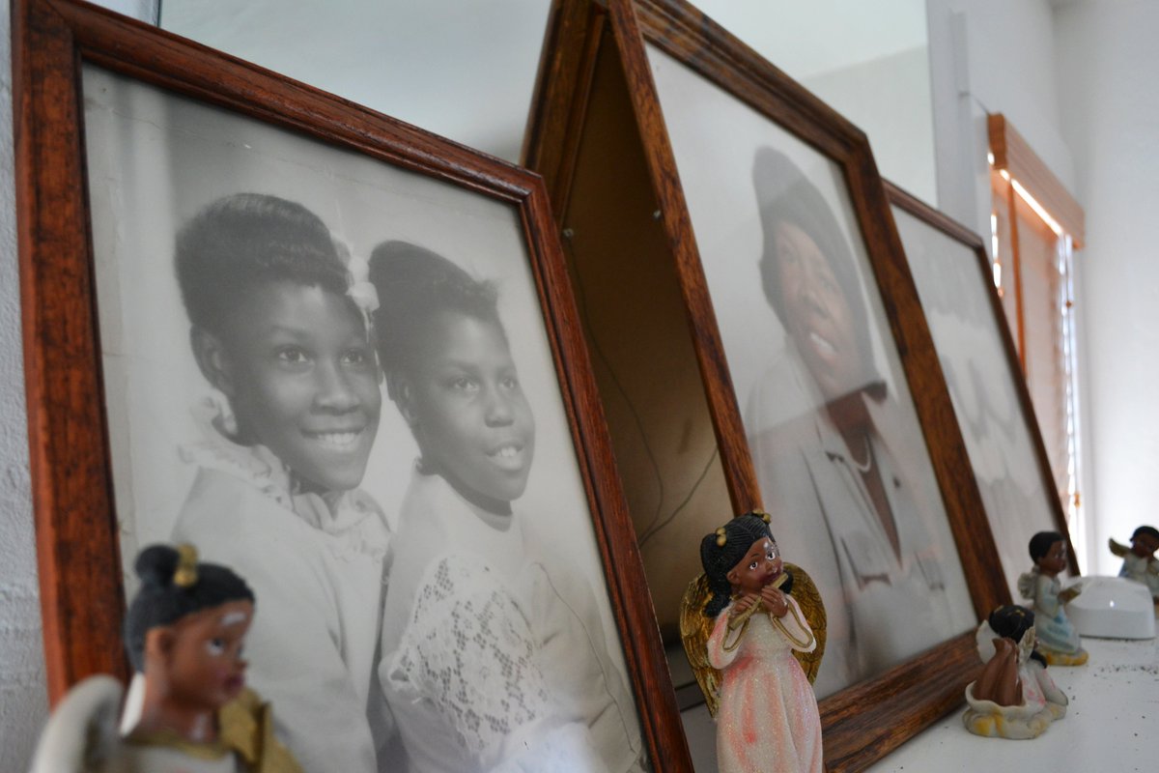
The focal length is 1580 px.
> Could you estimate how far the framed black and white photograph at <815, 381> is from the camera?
65.6 cm.
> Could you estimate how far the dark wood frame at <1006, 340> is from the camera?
95.9 cm.
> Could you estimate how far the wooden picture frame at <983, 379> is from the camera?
88.4 cm.
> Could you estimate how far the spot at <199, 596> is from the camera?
38.5 cm.
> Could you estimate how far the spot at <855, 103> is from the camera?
104.6 cm.
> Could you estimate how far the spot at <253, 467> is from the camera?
45.0 cm.
